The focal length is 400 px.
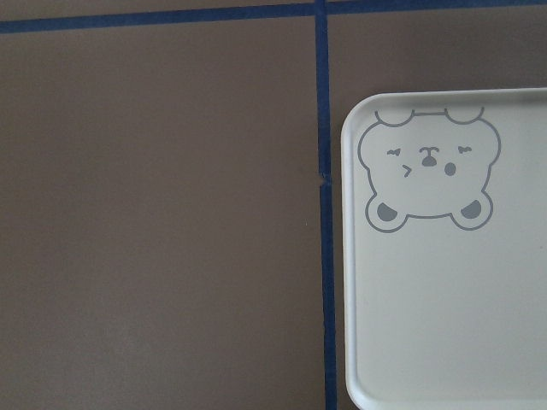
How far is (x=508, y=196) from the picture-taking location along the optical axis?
321 mm

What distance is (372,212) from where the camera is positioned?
1.072 feet

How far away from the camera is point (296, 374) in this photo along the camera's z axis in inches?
13.54

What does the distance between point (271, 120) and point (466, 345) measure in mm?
248

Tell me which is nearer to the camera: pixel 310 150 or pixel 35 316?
pixel 310 150

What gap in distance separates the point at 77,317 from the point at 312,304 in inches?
8.10

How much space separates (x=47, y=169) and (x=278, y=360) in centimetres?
25.7

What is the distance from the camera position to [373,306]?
0.332m

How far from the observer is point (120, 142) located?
0.333 metres

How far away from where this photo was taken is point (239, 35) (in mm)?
321

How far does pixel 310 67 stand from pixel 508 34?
0.518 ft

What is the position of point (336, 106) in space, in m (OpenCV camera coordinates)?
(0.051, -0.082, 0.323)

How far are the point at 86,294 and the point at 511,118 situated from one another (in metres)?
0.383

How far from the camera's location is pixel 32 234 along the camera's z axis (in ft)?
1.127

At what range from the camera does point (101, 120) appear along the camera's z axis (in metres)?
0.332

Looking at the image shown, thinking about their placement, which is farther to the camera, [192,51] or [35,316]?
[35,316]

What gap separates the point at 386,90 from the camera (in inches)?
12.60

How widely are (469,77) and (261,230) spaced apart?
0.681 feet

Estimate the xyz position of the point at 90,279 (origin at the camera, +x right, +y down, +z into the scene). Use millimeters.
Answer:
(-159, 63, 345)

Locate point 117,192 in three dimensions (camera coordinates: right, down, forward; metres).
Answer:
(-0.133, -0.012, 0.337)
